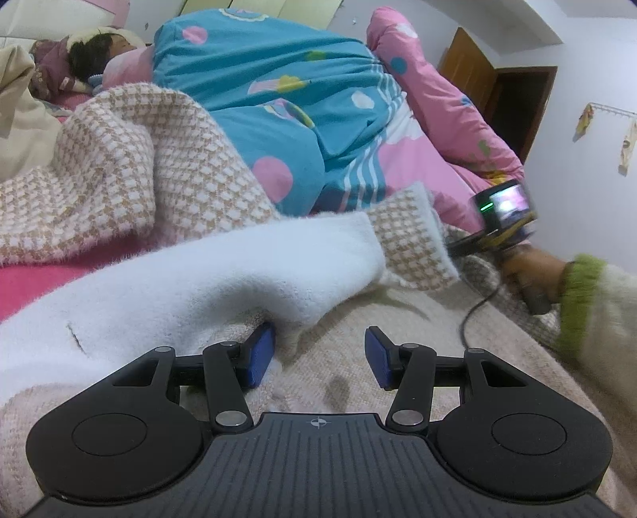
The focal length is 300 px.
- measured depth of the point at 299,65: 540 mm
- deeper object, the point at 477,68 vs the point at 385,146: the point at 477,68
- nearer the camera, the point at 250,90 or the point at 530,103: the point at 250,90
